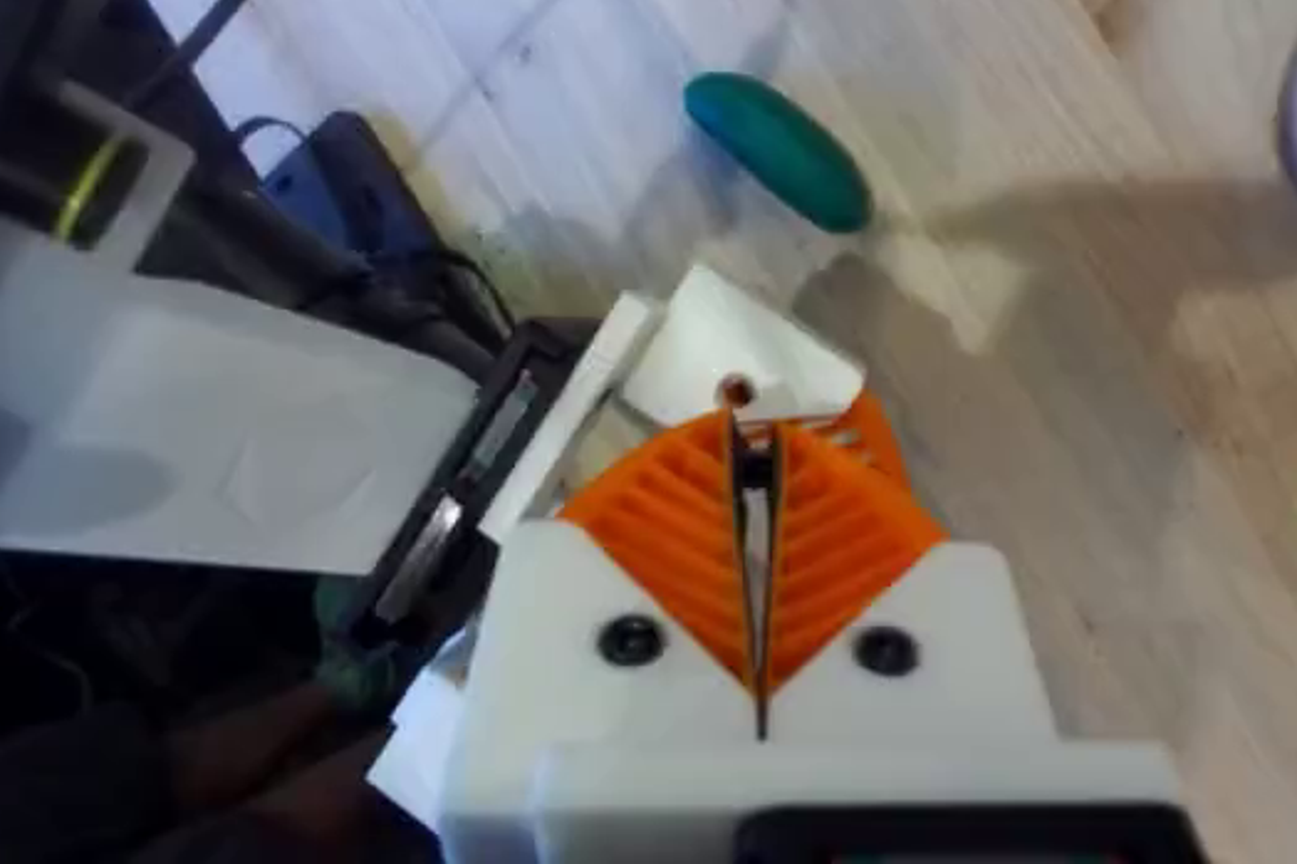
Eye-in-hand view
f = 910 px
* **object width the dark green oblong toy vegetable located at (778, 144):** 3 cm
